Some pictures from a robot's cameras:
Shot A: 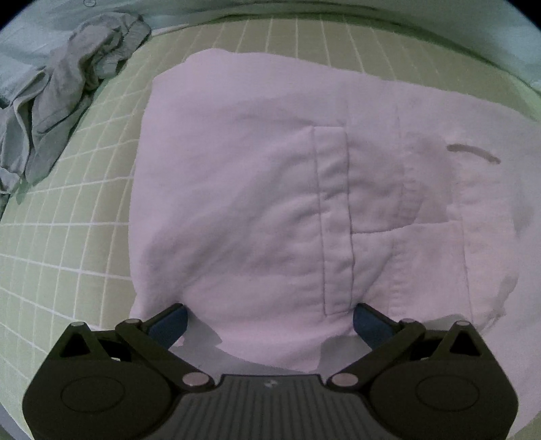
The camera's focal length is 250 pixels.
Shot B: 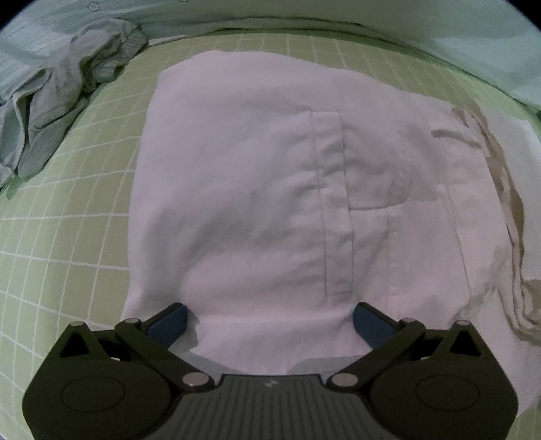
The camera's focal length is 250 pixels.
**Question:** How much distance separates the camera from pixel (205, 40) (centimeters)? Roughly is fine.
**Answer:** 29 centimeters

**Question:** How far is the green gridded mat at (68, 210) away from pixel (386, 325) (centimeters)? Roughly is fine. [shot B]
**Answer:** 27 centimeters

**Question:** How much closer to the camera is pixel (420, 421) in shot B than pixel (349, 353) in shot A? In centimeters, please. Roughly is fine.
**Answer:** 9 centimeters

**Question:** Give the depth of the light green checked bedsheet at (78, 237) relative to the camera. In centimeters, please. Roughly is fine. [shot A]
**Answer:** 19 centimeters

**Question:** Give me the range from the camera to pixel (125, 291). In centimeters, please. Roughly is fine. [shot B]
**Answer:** 16 centimeters

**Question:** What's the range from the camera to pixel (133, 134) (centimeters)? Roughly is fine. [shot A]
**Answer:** 21 centimeters

